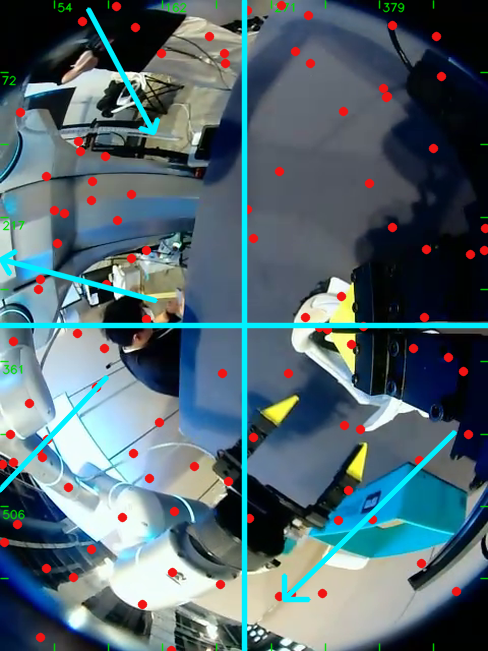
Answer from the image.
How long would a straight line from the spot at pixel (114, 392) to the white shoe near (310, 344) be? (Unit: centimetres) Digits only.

233.0

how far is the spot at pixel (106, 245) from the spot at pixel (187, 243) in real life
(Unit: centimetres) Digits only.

52.6

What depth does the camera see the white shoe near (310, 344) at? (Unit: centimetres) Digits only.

25.1

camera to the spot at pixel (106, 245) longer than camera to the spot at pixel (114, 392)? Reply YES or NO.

NO

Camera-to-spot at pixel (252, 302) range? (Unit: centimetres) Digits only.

39.1

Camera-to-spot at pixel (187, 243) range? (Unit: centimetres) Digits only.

102.3

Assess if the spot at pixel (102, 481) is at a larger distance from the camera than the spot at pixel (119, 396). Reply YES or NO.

NO

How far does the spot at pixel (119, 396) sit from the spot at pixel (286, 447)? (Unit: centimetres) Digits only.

203.1

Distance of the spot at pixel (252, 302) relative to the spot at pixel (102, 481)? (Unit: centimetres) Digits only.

58.5

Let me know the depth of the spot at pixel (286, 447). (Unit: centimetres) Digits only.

49.5

